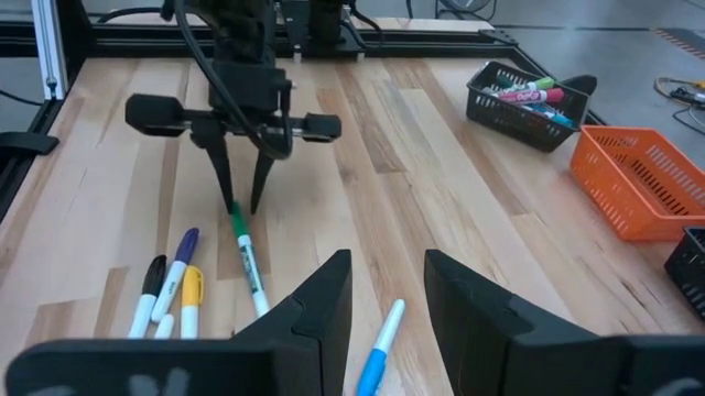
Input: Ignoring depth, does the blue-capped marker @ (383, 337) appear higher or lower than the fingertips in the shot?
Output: lower
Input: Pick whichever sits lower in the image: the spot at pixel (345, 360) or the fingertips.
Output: the spot at pixel (345, 360)
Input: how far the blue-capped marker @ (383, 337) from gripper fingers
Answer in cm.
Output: 19.4
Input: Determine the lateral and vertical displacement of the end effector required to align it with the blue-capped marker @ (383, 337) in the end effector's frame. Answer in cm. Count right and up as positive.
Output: (1.3, -14.4)
